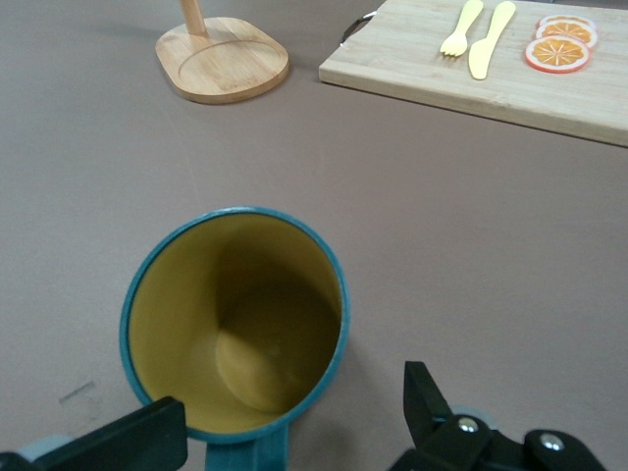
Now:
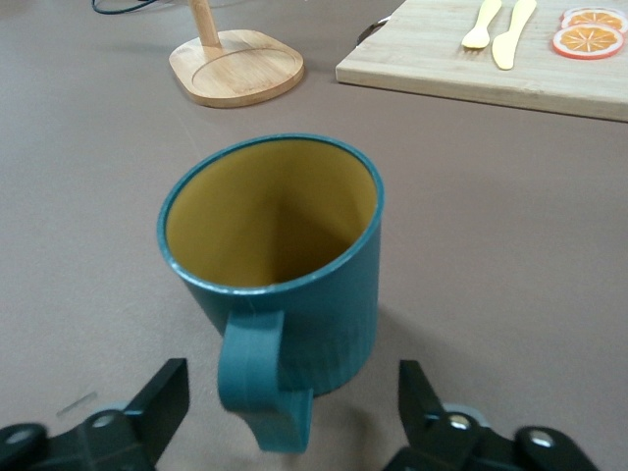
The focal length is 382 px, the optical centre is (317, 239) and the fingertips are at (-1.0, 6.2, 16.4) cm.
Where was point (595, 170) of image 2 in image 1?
[548, 185]
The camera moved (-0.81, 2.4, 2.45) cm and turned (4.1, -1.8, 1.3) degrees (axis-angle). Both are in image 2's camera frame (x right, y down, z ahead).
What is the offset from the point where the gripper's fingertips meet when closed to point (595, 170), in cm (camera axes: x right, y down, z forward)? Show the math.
Match in image 1: (548, 185)
Lens distortion: small
Without the rotation = (548, 185) rotated by (-4.1, 1.8, -1.3) degrees = (562, 206)
Disparity in y = 206 - 170 = 36 px
Pixels from centre = 206 - 239 = -33 px
Depth = (focal length * move down - pixels from centre * move ahead) / disparity = (382 * 2.4 - (-33) * 2.45) / 36 = (916.8 - (-80.85)) / 36 = 997.65 / 36 = 27.7 cm
Right of the camera ~ 20.4 cm
Down from the camera ~ -5.1 cm
Offset = (right, down, depth) - fingertips = (20.4, -5.1, 27.7) - (-1.0, 6.2, 16.4) = (21.4, -11.3, 11.3) cm
Is that point where the fingertips would close? no
